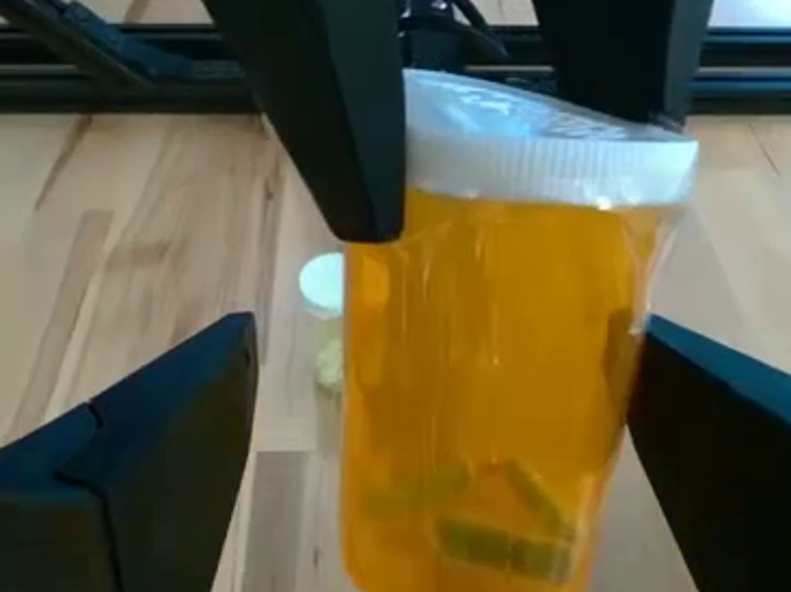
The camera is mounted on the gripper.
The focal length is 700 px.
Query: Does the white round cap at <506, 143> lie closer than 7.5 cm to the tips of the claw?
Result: Yes
